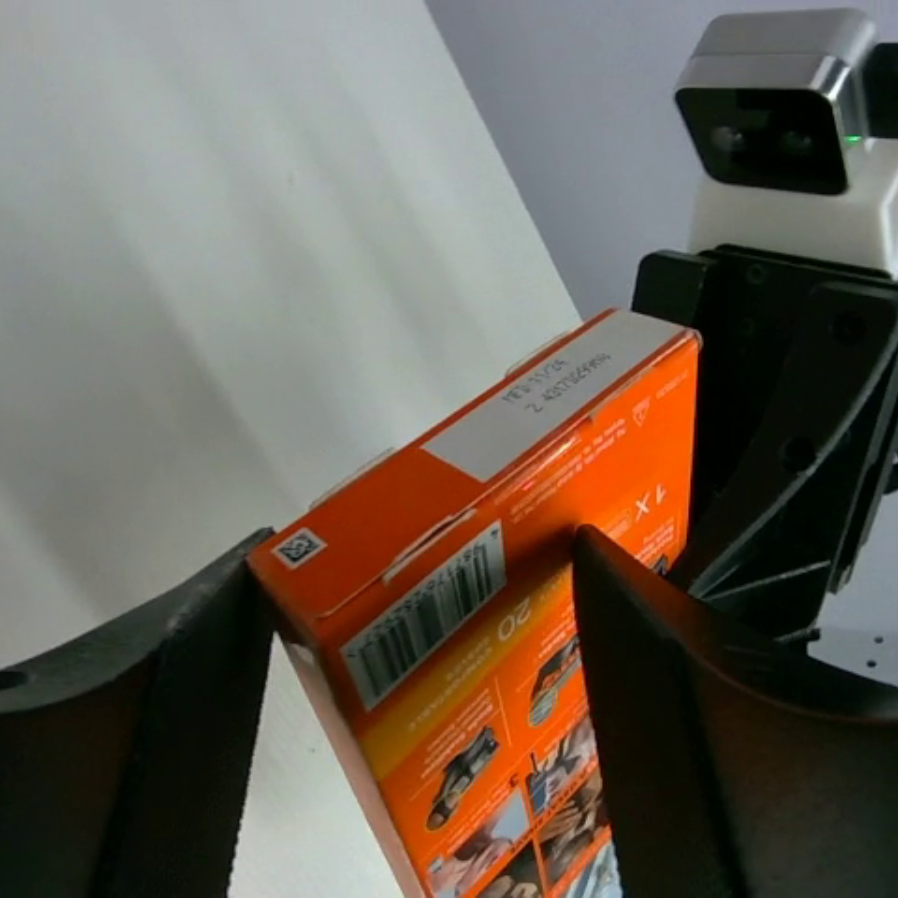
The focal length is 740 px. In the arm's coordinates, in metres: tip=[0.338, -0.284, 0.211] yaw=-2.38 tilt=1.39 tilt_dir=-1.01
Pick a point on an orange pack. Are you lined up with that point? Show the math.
Orange pack: pixel (420, 588)
Going straight down, the gripper lands at: (419, 543)
Offset right in the picture: about -0.017 m
Offset up in the picture: about -0.015 m
Picture right, in the arm's axes = (cos(yaw), sin(yaw)) = (cos(-2.38), sin(-2.38)) = (-0.724, -0.690)
Picture up, in the arm's axes = (-sin(yaw), cos(yaw)) = (0.690, -0.724)
Move = offset right * picture right + offset up * picture up = -0.017 * (-0.724, -0.690) + (-0.015) * (0.690, -0.724) = (0.002, 0.023) m
Target = tip + move = (0.338, -0.284) + (0.002, 0.023) = (0.340, -0.261) m
Length of the move = sqrt(0.002^2 + 0.023^2) = 0.023 m
Lined up (within 0.02 m)? 0.023 >= 0.02, so no
